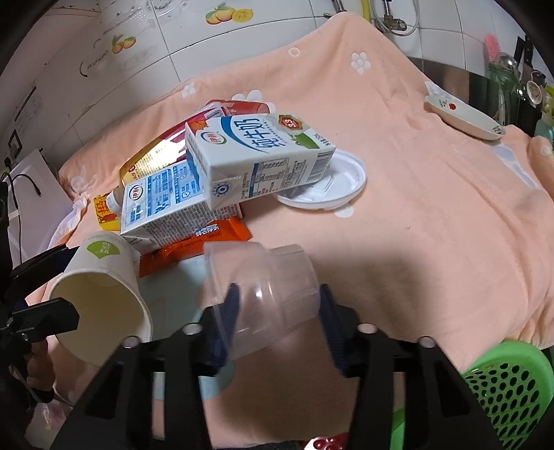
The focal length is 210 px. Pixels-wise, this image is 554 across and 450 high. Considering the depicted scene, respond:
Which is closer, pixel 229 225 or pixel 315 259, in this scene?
pixel 315 259

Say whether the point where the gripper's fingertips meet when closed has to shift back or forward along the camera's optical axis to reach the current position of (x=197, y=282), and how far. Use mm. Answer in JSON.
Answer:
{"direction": "forward", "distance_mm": 31}

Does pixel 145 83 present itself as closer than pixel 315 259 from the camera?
No

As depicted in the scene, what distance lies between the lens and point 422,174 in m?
0.17

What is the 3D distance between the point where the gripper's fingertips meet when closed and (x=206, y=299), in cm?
5.7

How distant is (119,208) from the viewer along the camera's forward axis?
0.20 meters

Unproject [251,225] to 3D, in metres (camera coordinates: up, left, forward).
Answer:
(0.009, 0.022, 0.187)

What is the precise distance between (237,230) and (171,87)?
1.374ft

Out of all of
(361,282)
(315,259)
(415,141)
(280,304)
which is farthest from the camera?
(415,141)

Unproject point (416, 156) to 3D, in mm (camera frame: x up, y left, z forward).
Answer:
(90, -161, 194)

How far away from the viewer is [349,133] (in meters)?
0.26

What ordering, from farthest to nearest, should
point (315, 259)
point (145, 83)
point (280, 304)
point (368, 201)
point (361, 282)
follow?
point (145, 83) > point (368, 201) > point (315, 259) > point (361, 282) > point (280, 304)

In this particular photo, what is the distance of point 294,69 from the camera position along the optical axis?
33.3 cm

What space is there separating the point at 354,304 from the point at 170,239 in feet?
0.50

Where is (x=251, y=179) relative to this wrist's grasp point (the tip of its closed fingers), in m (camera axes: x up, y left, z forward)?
(0.075, 0.018, 0.013)

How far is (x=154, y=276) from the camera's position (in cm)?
17.6

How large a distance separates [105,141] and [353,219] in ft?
1.84

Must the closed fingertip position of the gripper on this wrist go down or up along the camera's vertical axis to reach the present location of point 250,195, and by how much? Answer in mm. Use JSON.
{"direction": "up", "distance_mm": 66}

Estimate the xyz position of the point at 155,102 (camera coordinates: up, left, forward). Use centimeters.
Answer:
(29.7, 26.8, 35.1)

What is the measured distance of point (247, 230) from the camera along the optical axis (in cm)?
17.9

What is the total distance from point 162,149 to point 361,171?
7.67 inches

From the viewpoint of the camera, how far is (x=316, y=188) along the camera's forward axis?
182 mm

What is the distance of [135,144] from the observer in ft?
1.27

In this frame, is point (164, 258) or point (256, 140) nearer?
point (256, 140)

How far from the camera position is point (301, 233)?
0.550ft

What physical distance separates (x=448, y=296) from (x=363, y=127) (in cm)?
26.2
